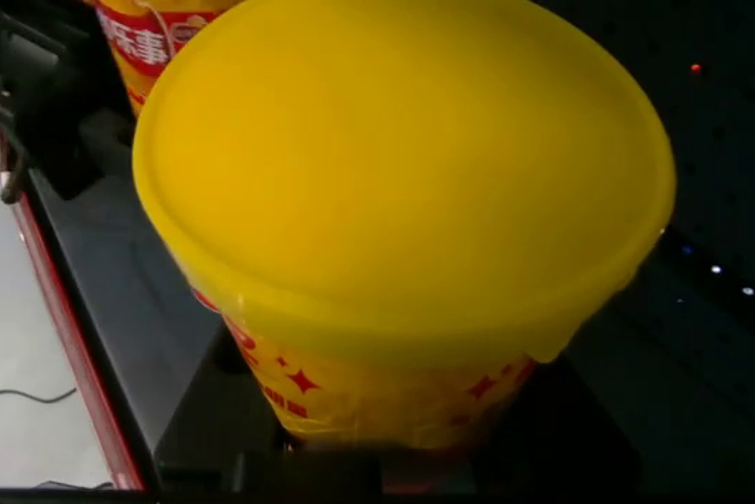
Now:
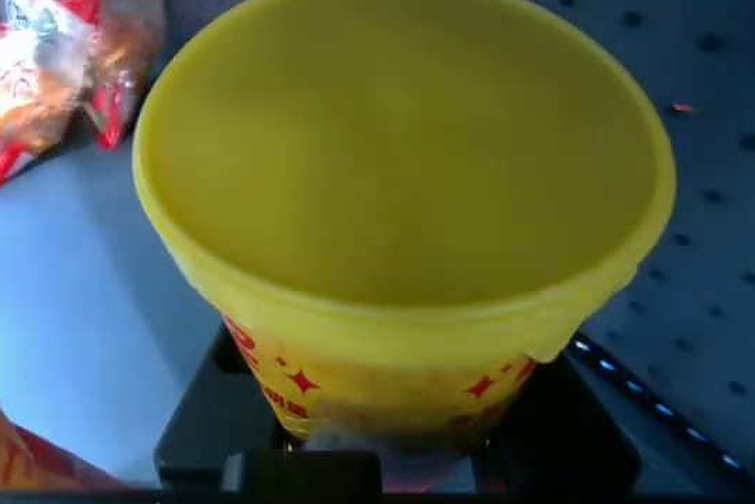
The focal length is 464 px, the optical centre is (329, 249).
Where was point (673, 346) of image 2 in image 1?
[724, 199]
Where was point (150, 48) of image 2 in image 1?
out of view
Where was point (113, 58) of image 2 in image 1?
out of view
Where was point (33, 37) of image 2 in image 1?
out of view
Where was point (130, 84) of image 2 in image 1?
out of view
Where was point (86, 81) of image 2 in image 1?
out of view
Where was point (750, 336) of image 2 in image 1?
out of view
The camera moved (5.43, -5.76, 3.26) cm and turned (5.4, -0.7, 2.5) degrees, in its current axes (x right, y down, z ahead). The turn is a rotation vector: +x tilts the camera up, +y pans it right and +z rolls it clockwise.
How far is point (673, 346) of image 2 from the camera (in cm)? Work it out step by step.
In image 1: (724, 199)
Lens distortion: small
Corrected for the turn = (724, 199) rotated by (-5.4, 0.7, -2.5) degrees = (729, 225)
Shift in y = 225 - 346 = -121 px
Pixels from centre = 225 - 249 = -24 px
Depth = (focal length × move down - pixels from centre × move ahead) / shift = (464 × (-5.76) - (-24) × 3.26) / (-121) = (-2672.64 - (-78.24)) / (-121) = -2594.4 / (-121) = 21.4 cm
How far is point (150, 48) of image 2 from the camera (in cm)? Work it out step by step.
In image 1: out of view, so can't triangulate
Depth ≈ 49.5 cm
